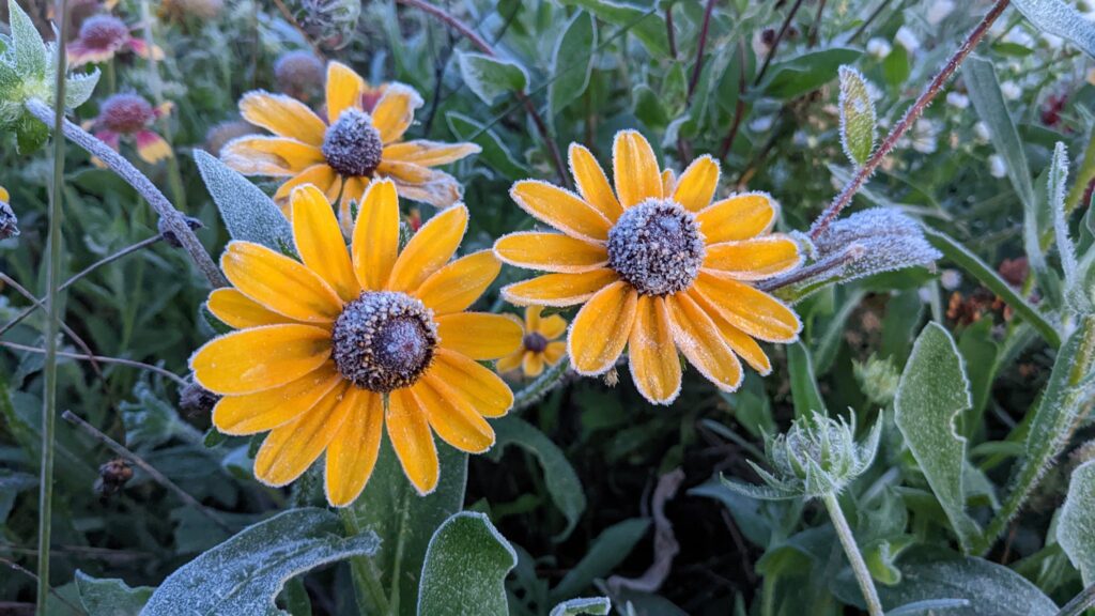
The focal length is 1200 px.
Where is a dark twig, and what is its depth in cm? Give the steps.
Location: (147, 468)
Endpoints: (65, 411), (234, 529)
Apparent size = √((234 - 65)² + (529 - 411)²) = 206 px
Real size ≈ 5.4 cm
Distance from the camera = focal length × real size / apparent size = 1200 × 5.4 / 206 = 31.5 cm
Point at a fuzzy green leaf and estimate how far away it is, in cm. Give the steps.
Location: (936, 422)
Endpoints: (924, 327), (964, 549)
Apparent size = √((964 - 924)² + (549 - 327)²) = 226 px
Real size ≈ 6.0 cm
Distance from the camera = focal length × real size / apparent size = 1200 × 6.0 / 226 = 31.9 cm
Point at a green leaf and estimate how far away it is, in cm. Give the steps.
Location: (258, 565)
Endpoints: (141, 613), (371, 534)
Apparent size = √((371 - 141)² + (613 - 534)²) = 243 px
Real size ≈ 5.4 cm
Distance from the camera = focal length × real size / apparent size = 1200 × 5.4 / 243 = 26.7 cm
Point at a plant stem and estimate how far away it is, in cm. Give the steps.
Location: (140, 186)
Endpoints: (31, 98), (226, 278)
Apparent size = √((226 - 31)² + (278 - 98)²) = 265 px
Real size ≈ 6.1 cm
Distance from the camera = focal length × real size / apparent size = 1200 × 6.1 / 265 = 27.6 cm
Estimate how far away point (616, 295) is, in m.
0.280
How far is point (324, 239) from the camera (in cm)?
25.9
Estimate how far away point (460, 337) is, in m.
0.276
